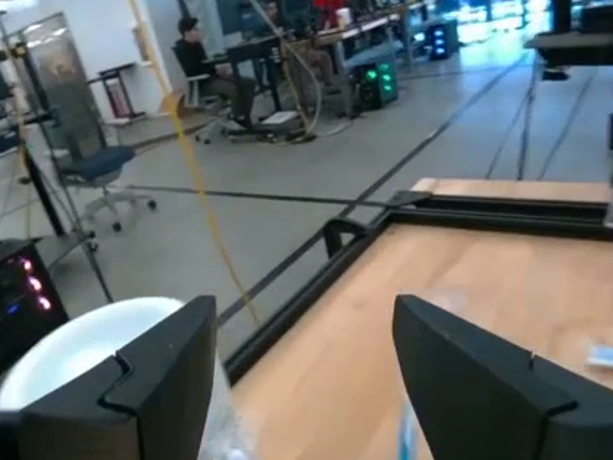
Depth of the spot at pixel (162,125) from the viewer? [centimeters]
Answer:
583.2 cm
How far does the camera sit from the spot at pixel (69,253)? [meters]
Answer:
3.073 m
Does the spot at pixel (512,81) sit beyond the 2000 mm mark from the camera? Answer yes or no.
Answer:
yes
